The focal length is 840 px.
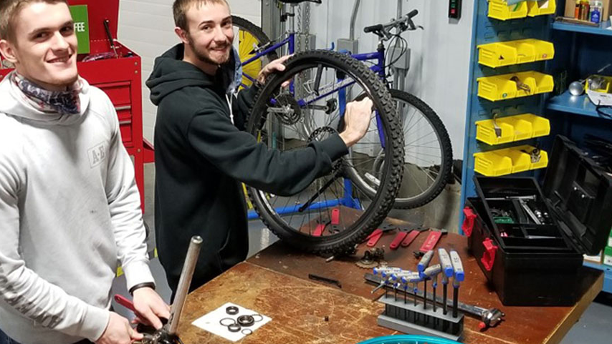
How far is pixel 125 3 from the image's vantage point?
5780mm

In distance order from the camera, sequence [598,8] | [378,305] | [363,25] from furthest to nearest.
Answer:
[363,25] > [598,8] > [378,305]

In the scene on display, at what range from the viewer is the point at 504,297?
2277mm

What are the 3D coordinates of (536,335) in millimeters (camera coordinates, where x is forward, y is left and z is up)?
(2126, -572, -406)

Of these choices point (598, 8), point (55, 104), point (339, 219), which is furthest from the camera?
point (598, 8)

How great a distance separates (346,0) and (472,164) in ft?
4.67

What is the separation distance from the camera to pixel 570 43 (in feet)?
13.8

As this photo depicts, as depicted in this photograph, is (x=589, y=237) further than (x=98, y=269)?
Yes

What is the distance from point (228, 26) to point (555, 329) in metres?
1.23

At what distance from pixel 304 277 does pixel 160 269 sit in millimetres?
1817

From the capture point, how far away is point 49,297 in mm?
1745

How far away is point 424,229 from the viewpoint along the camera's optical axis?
281 centimetres

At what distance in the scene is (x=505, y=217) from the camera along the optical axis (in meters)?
2.59

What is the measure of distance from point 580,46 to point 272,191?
2507mm

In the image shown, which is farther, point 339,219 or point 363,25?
point 363,25

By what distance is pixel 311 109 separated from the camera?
463 cm

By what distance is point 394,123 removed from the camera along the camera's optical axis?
8.02ft

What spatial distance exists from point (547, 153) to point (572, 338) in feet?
3.26

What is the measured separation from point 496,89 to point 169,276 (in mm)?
1854

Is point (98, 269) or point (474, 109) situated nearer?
point (98, 269)

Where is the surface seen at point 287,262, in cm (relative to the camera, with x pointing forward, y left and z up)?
(252, 6, -27)

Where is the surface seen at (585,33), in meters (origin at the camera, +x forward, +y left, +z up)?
(4.12, -1.35, 0.67)

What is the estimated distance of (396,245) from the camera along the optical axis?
2.65 metres
